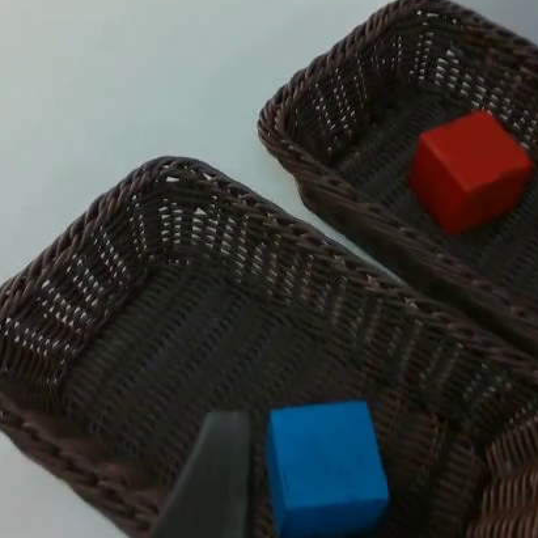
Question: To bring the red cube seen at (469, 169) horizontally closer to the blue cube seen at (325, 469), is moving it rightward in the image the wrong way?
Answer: yes

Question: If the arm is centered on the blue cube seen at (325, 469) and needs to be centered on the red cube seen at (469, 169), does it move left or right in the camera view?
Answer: right

